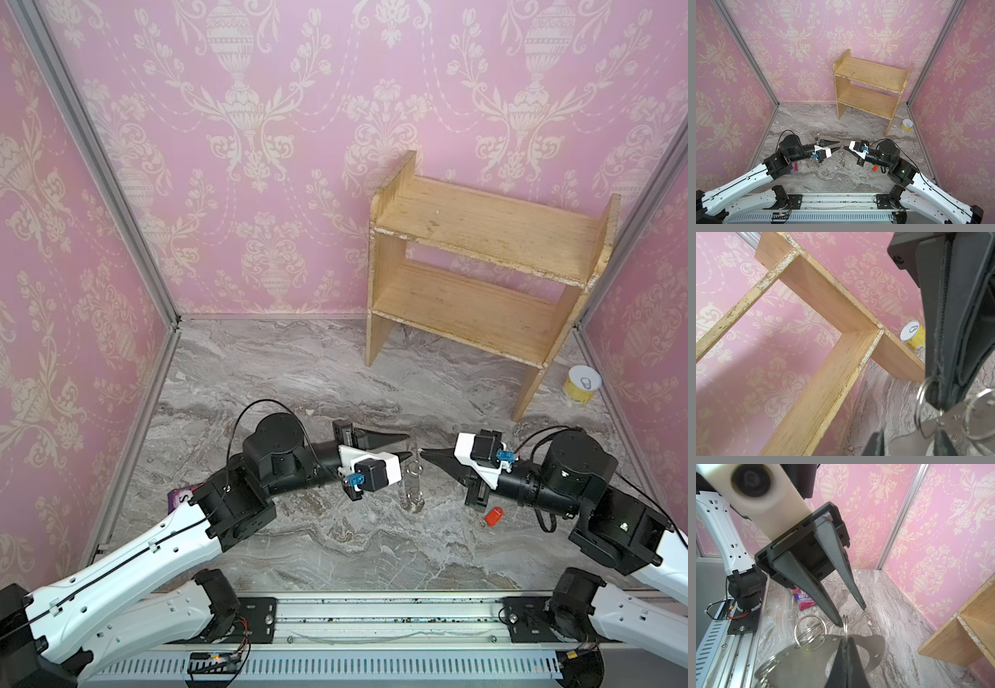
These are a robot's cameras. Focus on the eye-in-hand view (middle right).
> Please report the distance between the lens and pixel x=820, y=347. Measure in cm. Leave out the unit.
85.8
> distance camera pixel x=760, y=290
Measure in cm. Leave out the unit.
40.0
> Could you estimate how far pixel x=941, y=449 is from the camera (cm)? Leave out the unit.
8.0
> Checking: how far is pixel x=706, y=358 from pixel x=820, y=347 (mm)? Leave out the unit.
305
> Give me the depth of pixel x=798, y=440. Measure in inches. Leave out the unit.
18.7
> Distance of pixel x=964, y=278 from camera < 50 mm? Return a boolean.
False
